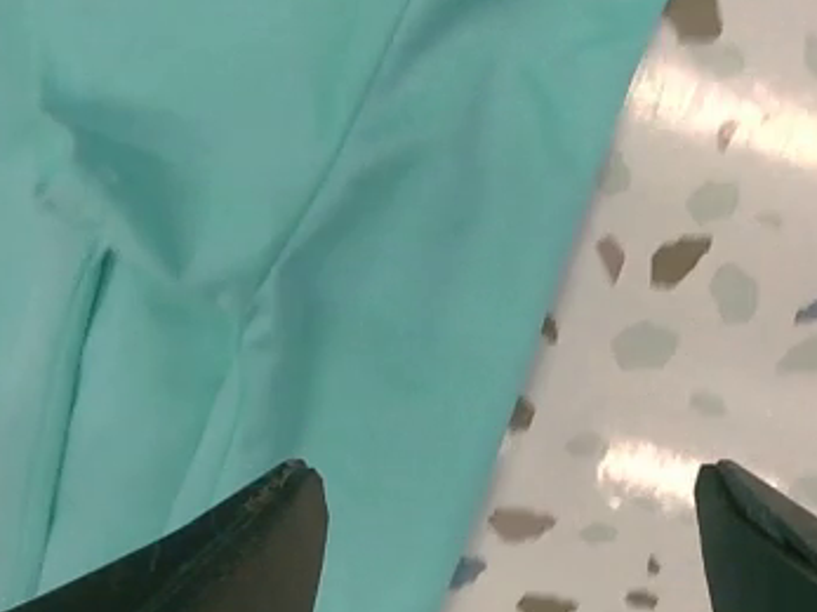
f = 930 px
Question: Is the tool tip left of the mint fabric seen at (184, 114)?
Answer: no

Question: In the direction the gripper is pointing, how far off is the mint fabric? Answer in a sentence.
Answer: The approach depth from the fingertips to the mint fabric is about 142 mm.

